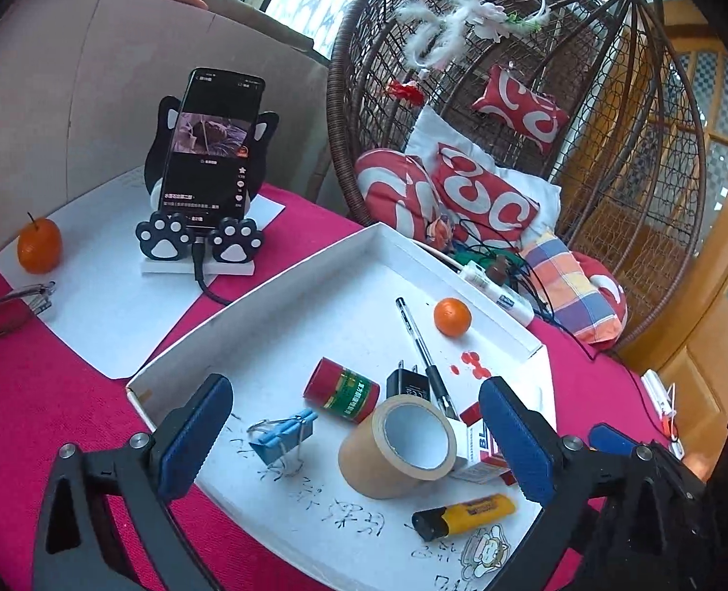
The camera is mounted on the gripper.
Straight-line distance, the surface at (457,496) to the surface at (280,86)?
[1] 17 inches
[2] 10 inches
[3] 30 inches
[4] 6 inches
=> 3
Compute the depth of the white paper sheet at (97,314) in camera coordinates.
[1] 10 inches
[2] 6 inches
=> 2
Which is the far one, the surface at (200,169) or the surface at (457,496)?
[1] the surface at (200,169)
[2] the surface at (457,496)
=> 1
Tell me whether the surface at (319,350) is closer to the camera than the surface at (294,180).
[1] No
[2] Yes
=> 2
